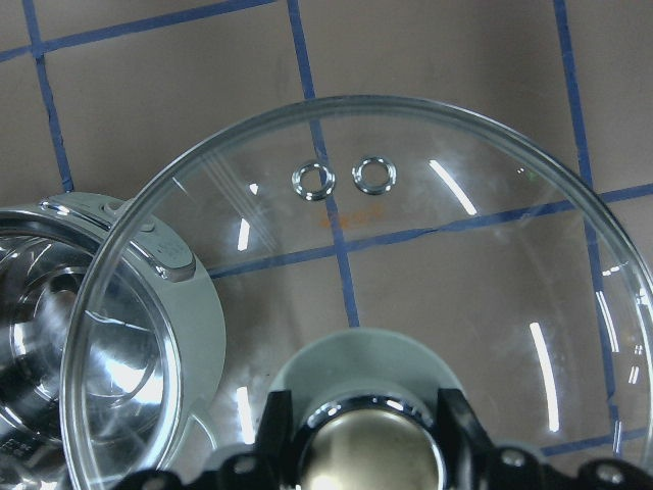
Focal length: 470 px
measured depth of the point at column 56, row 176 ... 45 centimeters
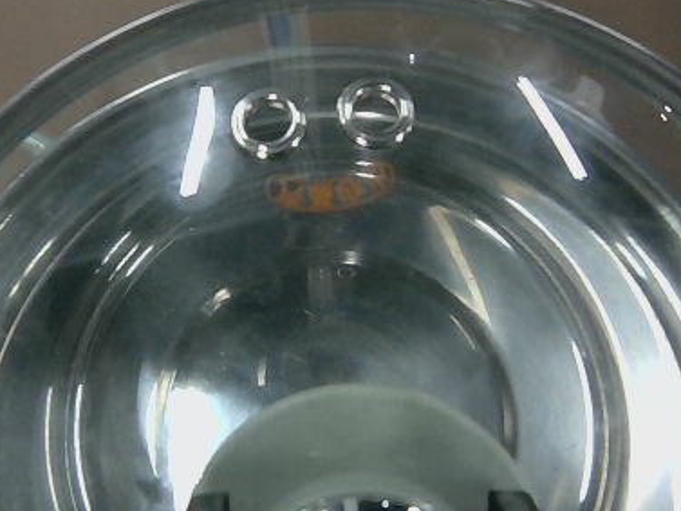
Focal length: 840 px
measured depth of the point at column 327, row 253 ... 28 centimeters
